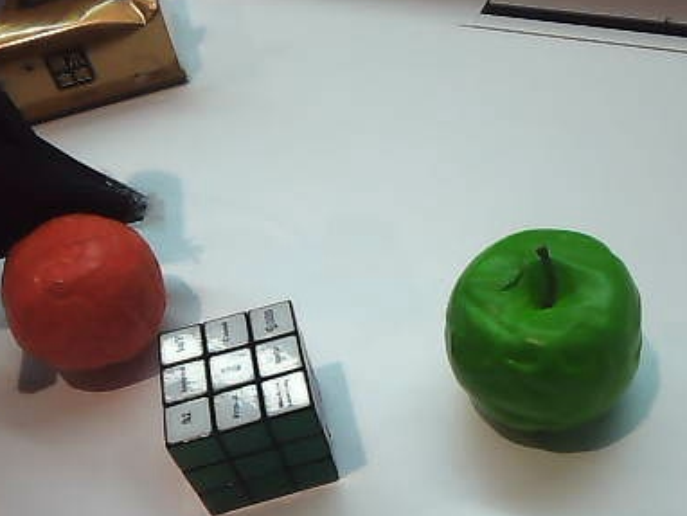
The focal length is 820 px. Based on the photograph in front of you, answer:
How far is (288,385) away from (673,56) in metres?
0.338

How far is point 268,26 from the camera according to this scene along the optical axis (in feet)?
1.968

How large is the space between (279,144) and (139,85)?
117mm

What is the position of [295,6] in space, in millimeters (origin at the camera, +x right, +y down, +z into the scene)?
(-34, -181, 611)

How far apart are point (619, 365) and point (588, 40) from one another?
11.42 inches

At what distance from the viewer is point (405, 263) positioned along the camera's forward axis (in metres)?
0.423

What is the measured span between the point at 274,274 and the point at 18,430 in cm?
14.4

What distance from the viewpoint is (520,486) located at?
0.328 meters

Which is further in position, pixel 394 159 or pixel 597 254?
pixel 394 159

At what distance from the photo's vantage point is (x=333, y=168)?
1.589 ft

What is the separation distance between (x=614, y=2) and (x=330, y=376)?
33.5 cm

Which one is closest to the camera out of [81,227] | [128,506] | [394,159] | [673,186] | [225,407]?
[225,407]

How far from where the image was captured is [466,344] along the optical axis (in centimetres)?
31.4

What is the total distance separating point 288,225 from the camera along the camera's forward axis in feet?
1.501

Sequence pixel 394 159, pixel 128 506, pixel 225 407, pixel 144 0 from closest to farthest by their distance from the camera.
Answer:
pixel 225 407 < pixel 128 506 < pixel 394 159 < pixel 144 0

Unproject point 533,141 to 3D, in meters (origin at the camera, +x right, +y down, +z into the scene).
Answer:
(0.109, -0.067, 0.471)

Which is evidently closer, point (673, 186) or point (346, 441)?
point (346, 441)

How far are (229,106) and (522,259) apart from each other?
28.2cm

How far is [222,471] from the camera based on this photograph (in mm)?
321

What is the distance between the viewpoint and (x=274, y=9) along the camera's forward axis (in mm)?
614

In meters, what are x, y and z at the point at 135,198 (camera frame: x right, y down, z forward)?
(-0.104, -0.029, 0.420)

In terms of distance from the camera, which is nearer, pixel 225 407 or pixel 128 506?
pixel 225 407

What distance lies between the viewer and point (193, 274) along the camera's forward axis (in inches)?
17.51
